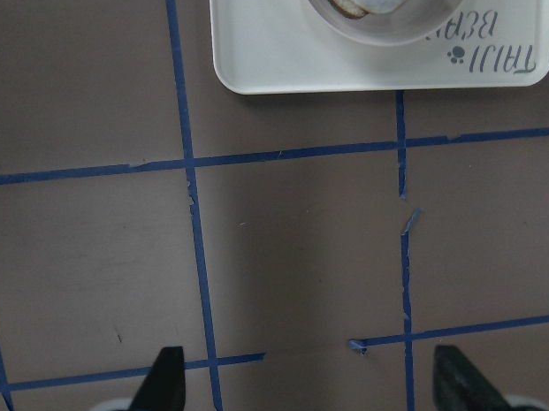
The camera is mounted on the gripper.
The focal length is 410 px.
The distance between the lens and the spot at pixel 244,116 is 44.7 cm.
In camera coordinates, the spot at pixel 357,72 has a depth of 45.1 cm.
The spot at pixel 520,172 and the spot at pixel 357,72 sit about 22.9 cm from each other.
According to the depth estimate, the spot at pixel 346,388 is 50.5 cm from the camera.
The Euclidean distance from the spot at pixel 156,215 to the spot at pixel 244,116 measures 14.6 cm.
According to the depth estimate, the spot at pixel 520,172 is 48.5 cm from the camera.
